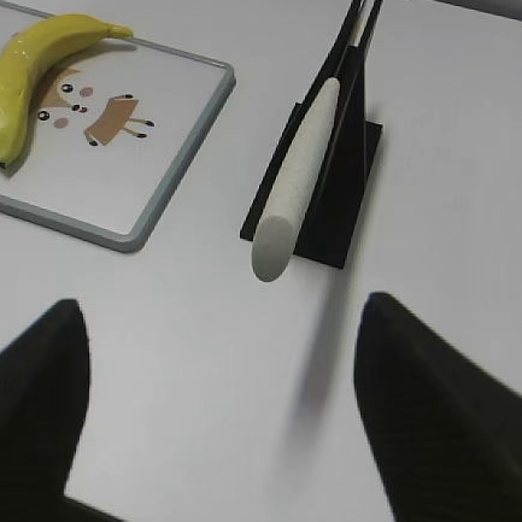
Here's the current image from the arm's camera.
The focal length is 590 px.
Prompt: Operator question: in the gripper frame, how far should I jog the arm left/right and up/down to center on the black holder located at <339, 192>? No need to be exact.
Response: right by 4 in, then down by 4 in

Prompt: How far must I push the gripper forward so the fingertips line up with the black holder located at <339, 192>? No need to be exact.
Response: around 12 in

